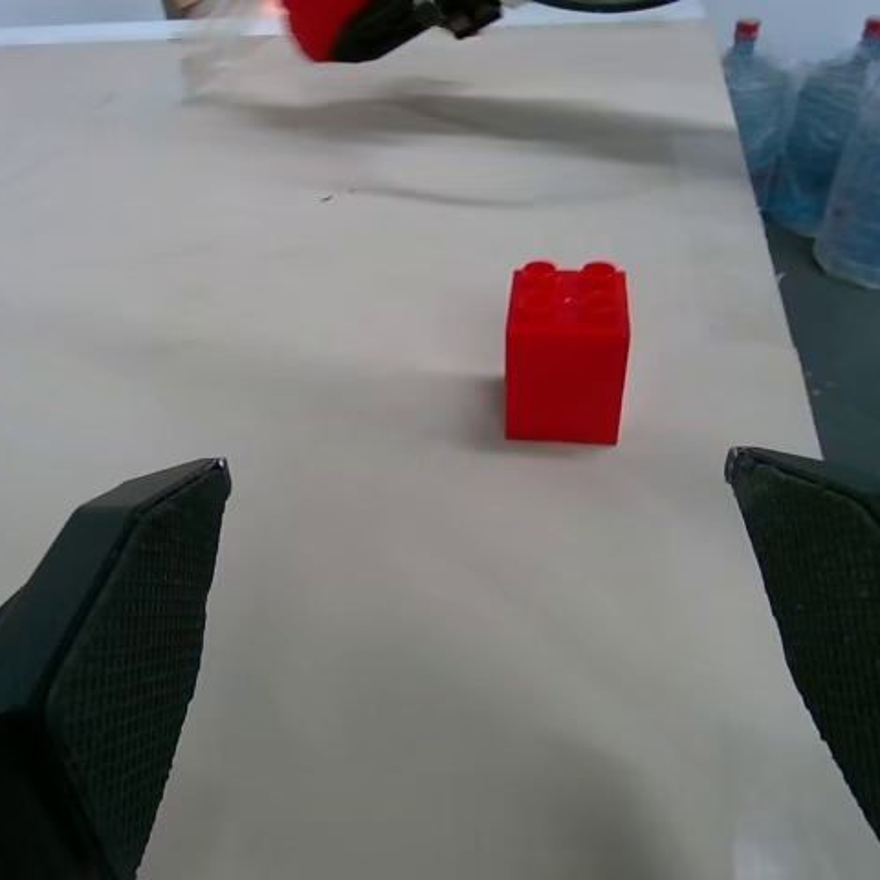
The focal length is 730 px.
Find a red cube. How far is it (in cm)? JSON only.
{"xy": [569, 334], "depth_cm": 19.0}
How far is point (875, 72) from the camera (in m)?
1.075
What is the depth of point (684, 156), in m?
0.370
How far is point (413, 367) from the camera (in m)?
0.245
